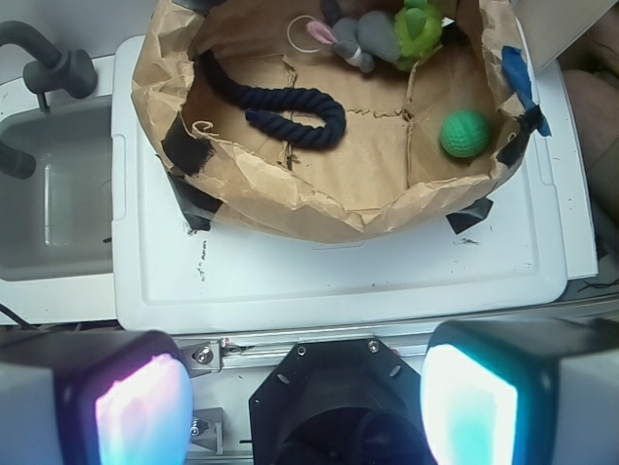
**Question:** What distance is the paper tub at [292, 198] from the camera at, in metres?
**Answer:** ~0.169 metres.

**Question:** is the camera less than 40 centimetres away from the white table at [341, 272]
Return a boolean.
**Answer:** True

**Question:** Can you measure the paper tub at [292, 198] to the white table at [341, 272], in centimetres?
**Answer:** ~13.2 centimetres.

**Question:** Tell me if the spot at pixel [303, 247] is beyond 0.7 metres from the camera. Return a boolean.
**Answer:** False

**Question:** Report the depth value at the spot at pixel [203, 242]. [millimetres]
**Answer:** ~289 millimetres.

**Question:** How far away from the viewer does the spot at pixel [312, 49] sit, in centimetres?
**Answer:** ~29.7 centimetres.

